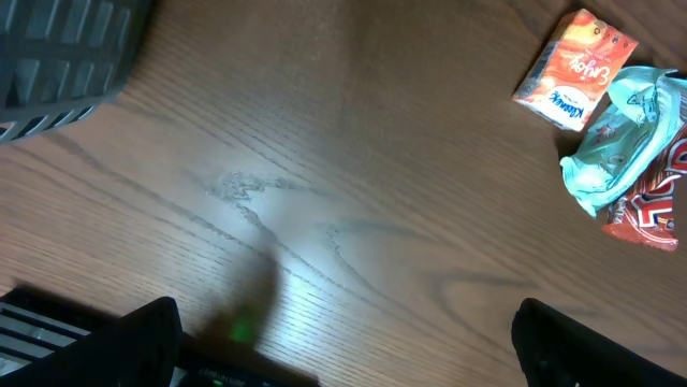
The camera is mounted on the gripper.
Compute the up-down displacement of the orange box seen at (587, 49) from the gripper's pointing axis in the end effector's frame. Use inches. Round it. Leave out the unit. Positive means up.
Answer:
2
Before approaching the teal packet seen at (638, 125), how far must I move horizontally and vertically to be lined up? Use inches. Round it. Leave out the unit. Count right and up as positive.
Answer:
(9, 0)
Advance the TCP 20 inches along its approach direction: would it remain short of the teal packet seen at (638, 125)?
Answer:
No
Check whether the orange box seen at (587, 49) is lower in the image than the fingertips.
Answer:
No
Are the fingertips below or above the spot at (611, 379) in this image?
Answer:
Above
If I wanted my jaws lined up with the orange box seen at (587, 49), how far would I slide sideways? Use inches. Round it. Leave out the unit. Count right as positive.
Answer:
7
